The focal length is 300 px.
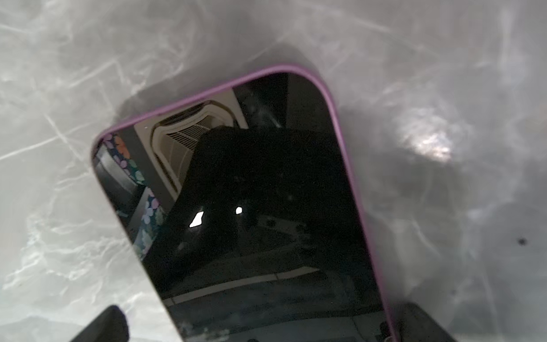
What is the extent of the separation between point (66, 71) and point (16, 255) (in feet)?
0.26

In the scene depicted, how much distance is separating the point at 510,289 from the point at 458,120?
0.05 meters

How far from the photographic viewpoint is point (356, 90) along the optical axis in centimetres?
7.3

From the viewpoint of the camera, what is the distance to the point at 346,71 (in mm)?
71

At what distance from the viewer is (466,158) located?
75 millimetres

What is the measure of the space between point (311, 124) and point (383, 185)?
25 millimetres

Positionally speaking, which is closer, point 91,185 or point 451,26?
point 451,26

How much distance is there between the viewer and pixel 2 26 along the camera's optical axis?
0.261 feet

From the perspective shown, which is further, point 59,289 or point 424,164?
point 59,289

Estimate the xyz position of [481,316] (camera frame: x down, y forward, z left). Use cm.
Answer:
(3.9, 9.2, -6.0)

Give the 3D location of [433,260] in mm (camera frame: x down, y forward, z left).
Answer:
(23, 88, -44)

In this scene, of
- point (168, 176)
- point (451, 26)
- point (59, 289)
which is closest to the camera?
point (451, 26)

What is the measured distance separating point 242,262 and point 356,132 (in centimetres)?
4.8

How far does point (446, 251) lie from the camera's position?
3.38 inches

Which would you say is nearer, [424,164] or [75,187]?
[424,164]

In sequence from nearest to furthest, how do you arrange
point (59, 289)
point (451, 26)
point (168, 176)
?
1. point (451, 26)
2. point (168, 176)
3. point (59, 289)

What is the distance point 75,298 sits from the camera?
0.12 metres

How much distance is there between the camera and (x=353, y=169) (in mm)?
80

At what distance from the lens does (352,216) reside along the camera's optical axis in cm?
8.2

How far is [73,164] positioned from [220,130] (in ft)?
0.18

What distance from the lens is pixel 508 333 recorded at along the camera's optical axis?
0.09 m

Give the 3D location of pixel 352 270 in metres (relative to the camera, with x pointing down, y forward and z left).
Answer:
(0.026, 0.088, -0.022)

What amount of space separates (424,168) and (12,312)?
0.565 feet
